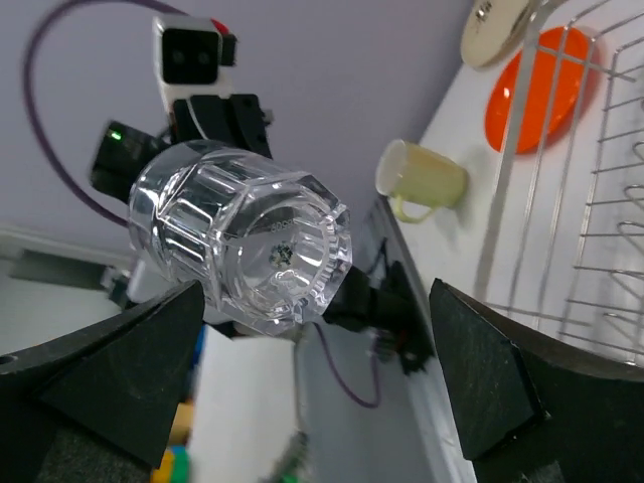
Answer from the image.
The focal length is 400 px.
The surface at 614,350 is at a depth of 32.6 centimetres.
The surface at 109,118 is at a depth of 69.1 centimetres.
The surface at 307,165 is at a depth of 79.4 centimetres.
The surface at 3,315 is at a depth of 256.7 centimetres.
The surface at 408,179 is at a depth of 53.5 centimetres.
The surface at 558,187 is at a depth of 41.8 centimetres.
